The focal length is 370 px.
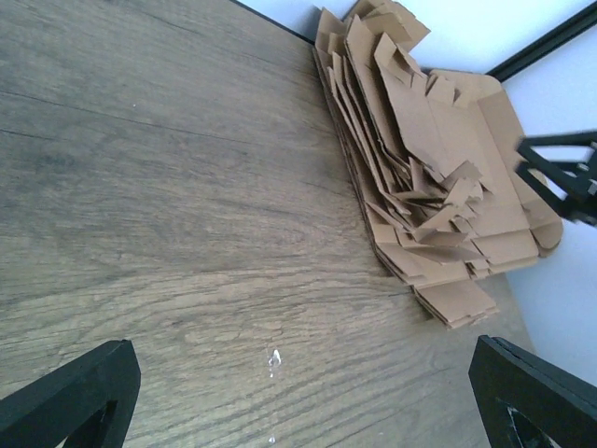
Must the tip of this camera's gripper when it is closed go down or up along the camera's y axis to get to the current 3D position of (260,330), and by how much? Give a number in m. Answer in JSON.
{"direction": "down", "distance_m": 0.055}

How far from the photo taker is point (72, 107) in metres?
0.279

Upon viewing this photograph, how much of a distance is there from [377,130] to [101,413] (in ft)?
1.517

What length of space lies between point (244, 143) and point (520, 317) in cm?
64.0

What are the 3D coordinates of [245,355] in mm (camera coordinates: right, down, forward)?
(-46, 104, 297)

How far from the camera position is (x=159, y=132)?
0.324m

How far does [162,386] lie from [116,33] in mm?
310

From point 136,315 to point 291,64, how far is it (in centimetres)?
40.1

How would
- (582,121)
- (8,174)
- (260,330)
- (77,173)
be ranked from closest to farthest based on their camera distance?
(8,174) → (77,173) → (260,330) → (582,121)

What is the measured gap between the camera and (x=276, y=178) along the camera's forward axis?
0.402m

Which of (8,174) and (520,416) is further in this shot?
(8,174)

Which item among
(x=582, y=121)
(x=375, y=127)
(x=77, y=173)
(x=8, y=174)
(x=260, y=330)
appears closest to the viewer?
(x=8, y=174)

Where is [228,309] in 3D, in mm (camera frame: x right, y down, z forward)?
(-61, 68, 302)

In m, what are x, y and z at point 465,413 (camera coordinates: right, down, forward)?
(0.212, 0.242, 0.469)

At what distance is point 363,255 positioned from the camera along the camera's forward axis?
45.2cm

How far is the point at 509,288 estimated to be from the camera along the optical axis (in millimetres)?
727

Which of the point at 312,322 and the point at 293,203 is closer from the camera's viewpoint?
the point at 312,322

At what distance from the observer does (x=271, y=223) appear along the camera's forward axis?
1.221 ft

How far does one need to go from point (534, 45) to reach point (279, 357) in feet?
2.733

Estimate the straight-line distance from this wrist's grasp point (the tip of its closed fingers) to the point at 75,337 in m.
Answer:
0.195

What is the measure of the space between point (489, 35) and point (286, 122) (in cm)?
52.6

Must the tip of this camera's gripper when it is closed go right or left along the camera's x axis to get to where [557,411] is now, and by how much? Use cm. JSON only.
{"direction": "right", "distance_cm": 4.5}

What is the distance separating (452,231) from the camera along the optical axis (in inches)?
24.77

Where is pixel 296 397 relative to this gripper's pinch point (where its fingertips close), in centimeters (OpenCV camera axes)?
(-0.6, 11.1, 21.8)

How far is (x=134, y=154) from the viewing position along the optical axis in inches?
11.78

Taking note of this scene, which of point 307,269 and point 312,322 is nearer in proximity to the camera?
point 312,322

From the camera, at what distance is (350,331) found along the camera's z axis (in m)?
0.386
